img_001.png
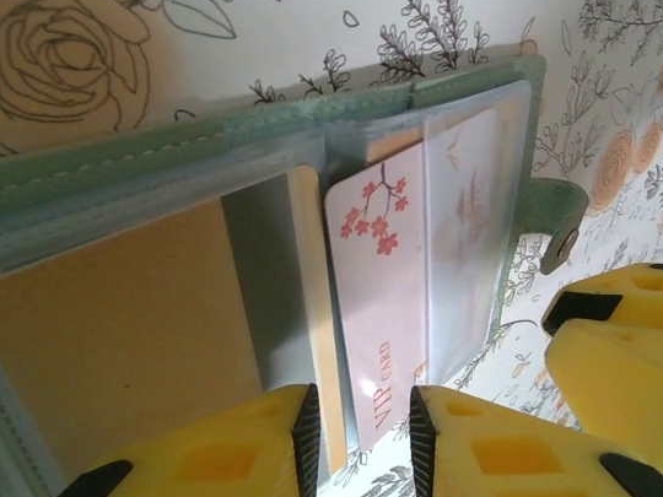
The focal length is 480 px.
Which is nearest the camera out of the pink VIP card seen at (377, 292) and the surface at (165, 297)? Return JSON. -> {"result": "surface at (165, 297)"}
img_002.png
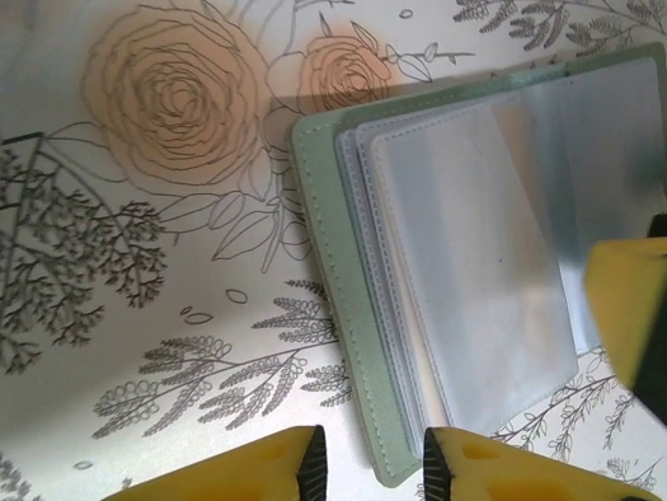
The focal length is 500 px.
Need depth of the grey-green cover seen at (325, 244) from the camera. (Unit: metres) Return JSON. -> {"result_m": 0.125}
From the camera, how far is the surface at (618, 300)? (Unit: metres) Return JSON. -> {"result_m": 0.121}
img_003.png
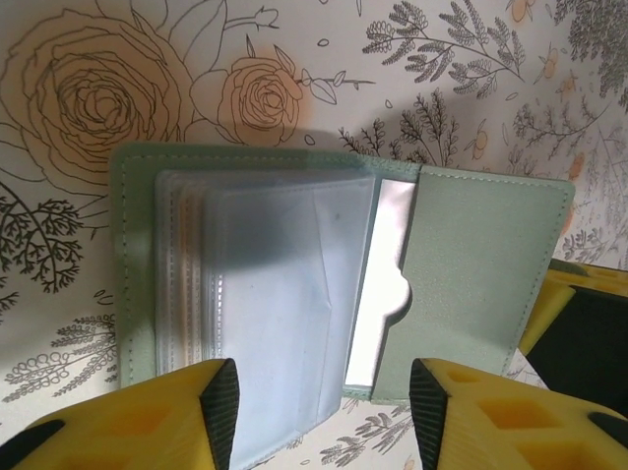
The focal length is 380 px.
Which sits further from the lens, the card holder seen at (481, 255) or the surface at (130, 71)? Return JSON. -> {"result": "card holder seen at (481, 255)"}
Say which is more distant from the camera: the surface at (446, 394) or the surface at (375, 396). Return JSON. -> {"result": "surface at (375, 396)"}
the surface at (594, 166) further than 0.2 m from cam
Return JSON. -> {"result": true}
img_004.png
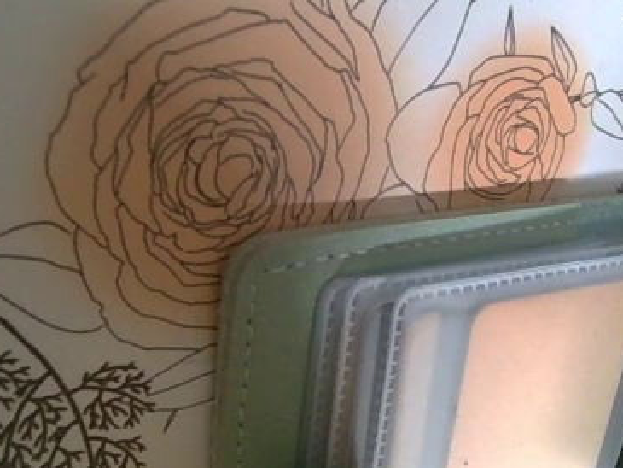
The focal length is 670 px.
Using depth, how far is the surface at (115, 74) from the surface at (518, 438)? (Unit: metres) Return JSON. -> {"result_m": 0.080}
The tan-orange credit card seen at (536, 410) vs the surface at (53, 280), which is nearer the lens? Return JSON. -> {"result": "surface at (53, 280)"}
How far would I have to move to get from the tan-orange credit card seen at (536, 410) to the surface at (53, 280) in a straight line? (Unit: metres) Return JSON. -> {"result_m": 0.075}
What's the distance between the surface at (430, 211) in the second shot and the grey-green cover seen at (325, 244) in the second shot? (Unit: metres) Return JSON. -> {"result_m": 0.028}
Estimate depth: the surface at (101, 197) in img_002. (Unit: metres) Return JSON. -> {"result_m": 0.108}
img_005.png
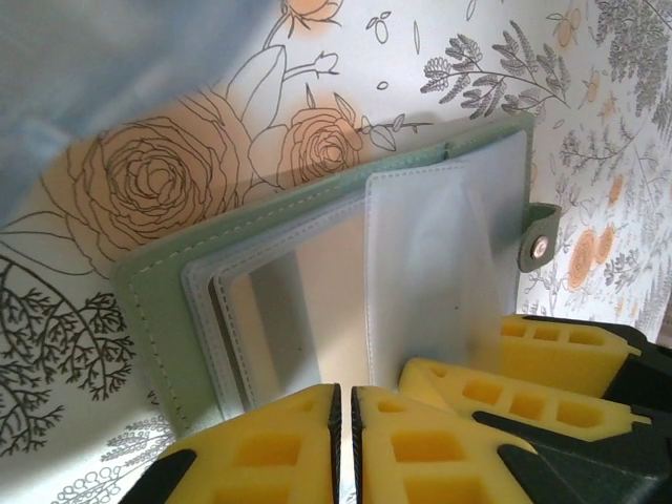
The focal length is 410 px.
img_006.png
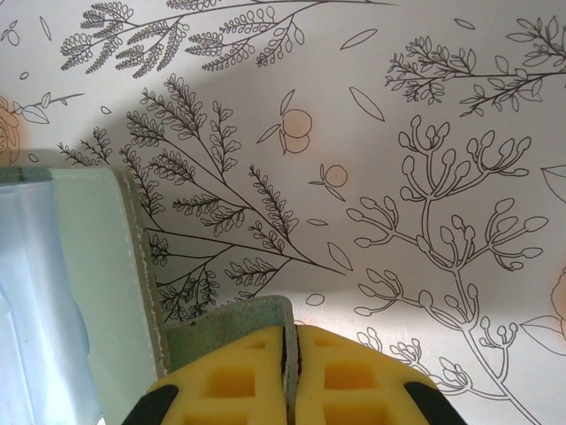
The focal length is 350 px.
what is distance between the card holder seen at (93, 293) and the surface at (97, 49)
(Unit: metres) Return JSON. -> {"result_m": 0.083}
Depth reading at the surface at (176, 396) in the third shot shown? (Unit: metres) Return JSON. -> {"result_m": 0.072}
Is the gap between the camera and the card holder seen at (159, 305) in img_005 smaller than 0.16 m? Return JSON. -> {"result": true}
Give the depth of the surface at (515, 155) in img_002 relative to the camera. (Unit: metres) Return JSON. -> {"result_m": 0.149}
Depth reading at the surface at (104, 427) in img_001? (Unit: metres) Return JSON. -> {"result_m": 0.081}
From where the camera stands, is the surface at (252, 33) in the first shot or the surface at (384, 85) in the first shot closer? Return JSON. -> {"result": "surface at (252, 33) in the first shot"}
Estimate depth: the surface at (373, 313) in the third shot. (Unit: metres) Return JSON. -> {"result_m": 0.149}
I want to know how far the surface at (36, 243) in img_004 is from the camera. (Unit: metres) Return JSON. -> {"result_m": 0.063}
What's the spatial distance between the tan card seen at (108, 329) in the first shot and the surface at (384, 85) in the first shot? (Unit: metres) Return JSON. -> {"result_m": 0.072}
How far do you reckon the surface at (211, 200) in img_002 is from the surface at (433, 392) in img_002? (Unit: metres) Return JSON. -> {"result_m": 0.078}
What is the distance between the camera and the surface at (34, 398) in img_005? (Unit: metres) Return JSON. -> {"result_m": 0.076}
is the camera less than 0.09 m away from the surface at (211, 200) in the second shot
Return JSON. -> {"result": false}
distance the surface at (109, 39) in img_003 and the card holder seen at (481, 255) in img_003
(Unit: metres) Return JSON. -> {"result_m": 0.130}
